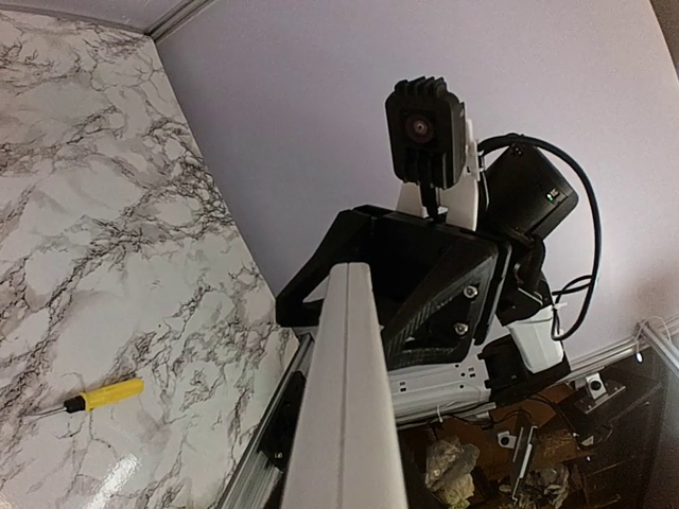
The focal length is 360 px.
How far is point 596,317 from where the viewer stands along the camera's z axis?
633mm

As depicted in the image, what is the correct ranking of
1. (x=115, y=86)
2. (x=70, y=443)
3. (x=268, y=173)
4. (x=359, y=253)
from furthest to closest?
(x=268, y=173) → (x=115, y=86) → (x=70, y=443) → (x=359, y=253)

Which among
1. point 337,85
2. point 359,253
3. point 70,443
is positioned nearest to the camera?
point 359,253

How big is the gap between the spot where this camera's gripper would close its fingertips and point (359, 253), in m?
0.12

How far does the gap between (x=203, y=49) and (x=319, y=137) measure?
0.31 metres

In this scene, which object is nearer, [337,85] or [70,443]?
[70,443]

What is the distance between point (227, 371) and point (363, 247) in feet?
1.25

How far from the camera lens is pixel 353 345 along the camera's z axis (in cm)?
7.8

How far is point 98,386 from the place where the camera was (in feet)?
0.95

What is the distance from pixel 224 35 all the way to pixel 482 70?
1.573ft

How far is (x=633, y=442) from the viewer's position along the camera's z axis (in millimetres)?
2577

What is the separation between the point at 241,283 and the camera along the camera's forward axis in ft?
1.99

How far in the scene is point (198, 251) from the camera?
525 mm

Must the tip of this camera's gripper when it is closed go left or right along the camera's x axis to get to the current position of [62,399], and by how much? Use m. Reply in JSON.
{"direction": "left", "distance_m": 0.268}

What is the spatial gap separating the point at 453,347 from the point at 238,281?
0.49 m

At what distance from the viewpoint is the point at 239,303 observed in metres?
0.58

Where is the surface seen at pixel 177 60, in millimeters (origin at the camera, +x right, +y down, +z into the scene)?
(-340, -406, 592)

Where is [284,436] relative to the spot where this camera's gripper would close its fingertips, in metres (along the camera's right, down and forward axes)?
(-0.100, 0.227, 0.432)

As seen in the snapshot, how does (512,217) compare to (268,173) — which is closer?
(512,217)

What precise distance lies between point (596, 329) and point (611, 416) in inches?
7.59

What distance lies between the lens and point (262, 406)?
53.1 centimetres

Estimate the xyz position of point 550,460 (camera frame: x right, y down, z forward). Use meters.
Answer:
(1.714, 1.669, 2.366)

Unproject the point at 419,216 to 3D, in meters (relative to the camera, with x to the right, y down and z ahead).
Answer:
(0.044, -0.027, 0.210)

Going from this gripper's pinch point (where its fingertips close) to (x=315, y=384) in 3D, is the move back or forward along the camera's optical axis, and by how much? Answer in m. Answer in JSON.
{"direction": "back", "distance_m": 0.028}

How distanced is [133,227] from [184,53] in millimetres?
415

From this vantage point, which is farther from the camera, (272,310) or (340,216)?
(272,310)

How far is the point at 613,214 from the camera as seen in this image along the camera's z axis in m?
0.56
